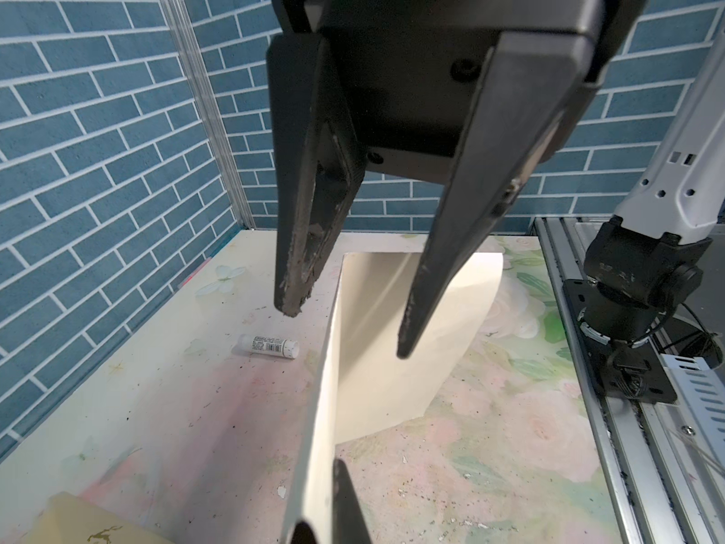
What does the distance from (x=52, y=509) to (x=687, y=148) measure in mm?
747

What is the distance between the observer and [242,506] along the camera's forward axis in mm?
299

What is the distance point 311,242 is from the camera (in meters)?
0.121

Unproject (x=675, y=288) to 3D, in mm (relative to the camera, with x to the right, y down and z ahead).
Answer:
(302, 16, 338)

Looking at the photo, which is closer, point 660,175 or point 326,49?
point 326,49

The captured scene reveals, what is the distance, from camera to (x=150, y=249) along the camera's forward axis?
23.34 inches

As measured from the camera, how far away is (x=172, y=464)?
0.336 meters

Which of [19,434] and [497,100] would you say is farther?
[19,434]

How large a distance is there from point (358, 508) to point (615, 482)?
0.371m

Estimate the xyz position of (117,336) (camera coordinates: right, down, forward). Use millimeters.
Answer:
(-479, 116, 531)

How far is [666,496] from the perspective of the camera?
307mm

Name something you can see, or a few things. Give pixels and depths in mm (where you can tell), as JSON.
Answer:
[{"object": "sheet", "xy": [374, 339]}, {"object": "small white glue stick", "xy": [268, 346], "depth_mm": 449}]

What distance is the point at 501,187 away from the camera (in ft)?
0.273

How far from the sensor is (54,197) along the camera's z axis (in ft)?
1.419

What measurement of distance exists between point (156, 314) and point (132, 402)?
0.200 m

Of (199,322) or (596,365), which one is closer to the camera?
(596,365)

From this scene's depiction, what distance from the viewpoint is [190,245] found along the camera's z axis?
2.283ft

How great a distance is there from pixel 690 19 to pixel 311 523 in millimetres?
747
